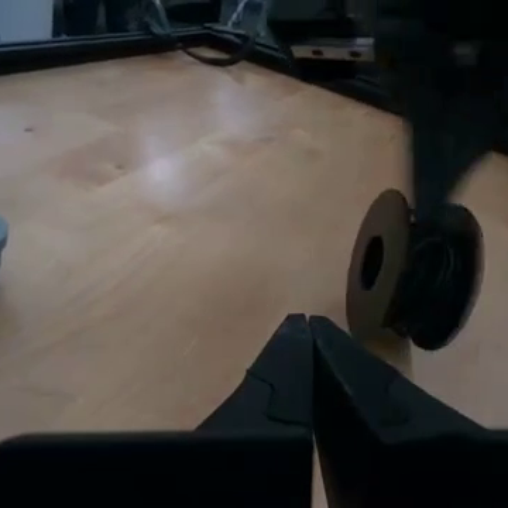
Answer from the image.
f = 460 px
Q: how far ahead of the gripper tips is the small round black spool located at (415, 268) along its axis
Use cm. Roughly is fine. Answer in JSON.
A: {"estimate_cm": 6}
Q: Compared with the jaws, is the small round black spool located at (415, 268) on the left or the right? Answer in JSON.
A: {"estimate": "right"}
